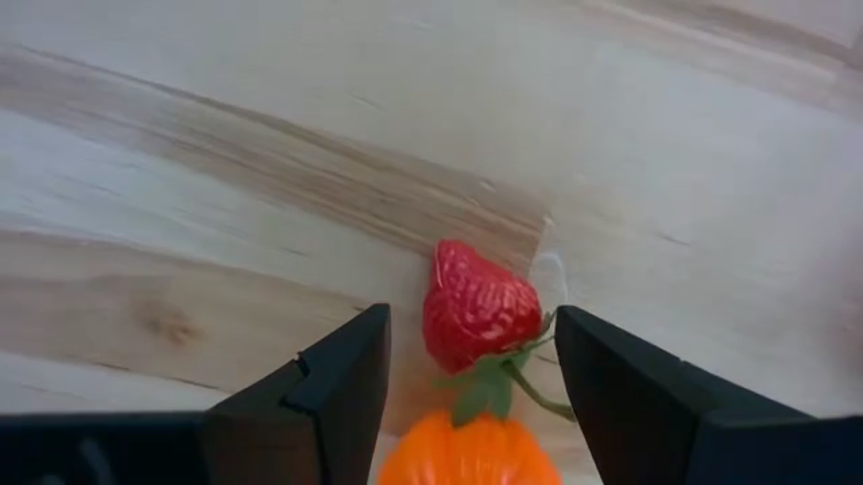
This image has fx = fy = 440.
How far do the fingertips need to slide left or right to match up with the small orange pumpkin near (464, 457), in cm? Probably 0.3 cm to the left.
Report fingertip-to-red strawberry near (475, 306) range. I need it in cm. Distance is 0.5 cm.
